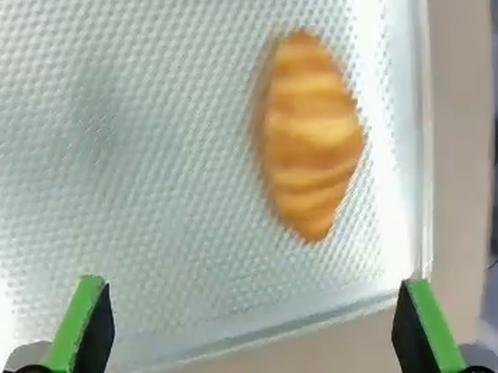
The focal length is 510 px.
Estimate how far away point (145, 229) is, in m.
0.341
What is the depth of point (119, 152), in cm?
32.8
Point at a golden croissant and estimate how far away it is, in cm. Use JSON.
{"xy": [310, 133], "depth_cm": 31.7}
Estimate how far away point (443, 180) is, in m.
0.418
